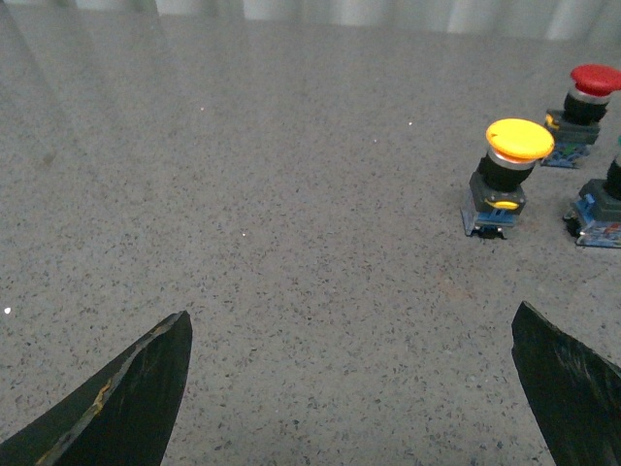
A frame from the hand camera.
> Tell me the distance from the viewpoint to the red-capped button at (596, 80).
28.4 centimeters
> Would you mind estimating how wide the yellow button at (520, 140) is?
3.8 centimeters
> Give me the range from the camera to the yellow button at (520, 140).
22.7 centimeters
